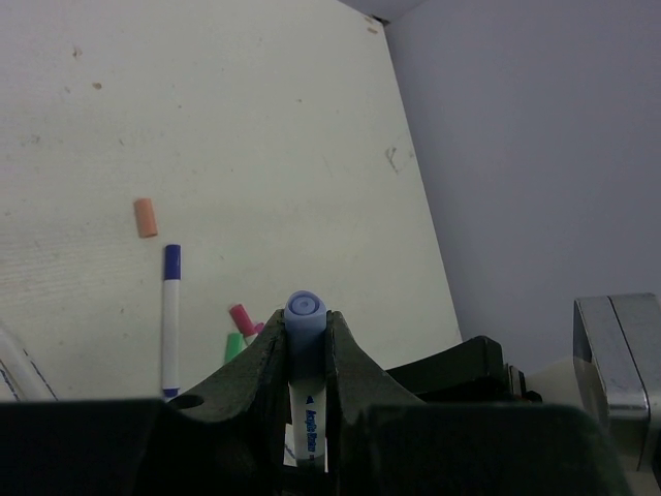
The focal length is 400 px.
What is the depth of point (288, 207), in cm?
46.2
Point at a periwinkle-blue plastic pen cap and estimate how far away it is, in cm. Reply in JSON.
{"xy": [304, 310], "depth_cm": 12.5}
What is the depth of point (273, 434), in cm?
8.5
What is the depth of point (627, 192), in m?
0.596
